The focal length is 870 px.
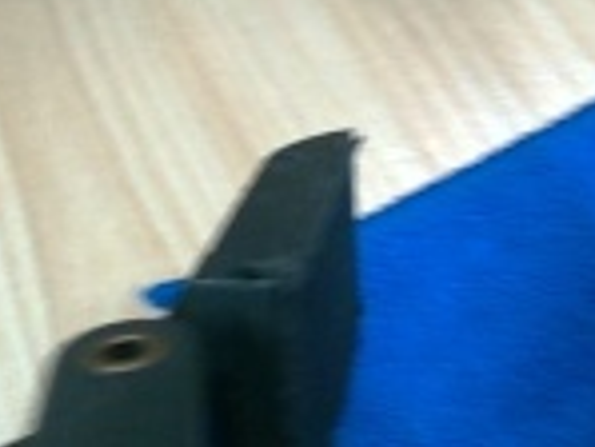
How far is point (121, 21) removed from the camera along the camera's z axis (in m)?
0.184

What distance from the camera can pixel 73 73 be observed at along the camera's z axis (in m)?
0.182

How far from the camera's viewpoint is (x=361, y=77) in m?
0.164

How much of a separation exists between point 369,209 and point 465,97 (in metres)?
0.028

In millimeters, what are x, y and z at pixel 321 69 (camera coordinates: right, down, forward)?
(5, -30, 167)

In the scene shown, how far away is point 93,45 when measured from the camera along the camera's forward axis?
0.183m

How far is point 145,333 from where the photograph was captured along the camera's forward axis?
0.237ft

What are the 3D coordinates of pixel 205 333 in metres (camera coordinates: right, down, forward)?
(-0.007, 0.009, 0.073)

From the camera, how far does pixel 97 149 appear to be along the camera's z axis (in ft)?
0.566

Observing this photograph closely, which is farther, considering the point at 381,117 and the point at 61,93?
the point at 61,93

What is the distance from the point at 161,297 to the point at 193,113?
3.7 centimetres

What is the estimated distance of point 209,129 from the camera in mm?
168

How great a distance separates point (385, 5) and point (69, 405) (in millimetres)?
123

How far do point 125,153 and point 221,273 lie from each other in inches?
4.02

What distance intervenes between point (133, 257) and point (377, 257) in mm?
43

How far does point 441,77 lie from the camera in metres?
0.160

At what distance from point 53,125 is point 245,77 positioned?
3.8 centimetres

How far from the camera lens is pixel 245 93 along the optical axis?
170 millimetres

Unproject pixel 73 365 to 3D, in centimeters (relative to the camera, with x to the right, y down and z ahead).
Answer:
(-1.6, 1.0, 6.9)
